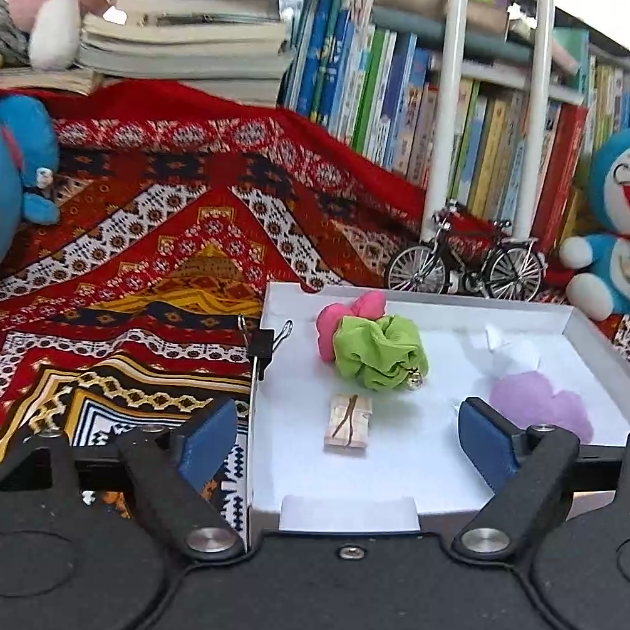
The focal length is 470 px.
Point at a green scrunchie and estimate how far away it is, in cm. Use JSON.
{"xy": [383, 350], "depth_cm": 29.3}
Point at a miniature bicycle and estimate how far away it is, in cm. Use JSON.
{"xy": [508, 271], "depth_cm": 46.5}
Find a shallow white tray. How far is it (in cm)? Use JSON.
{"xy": [414, 458], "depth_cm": 27.6}
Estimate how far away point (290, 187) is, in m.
0.42
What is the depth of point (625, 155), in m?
0.45
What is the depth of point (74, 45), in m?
0.31
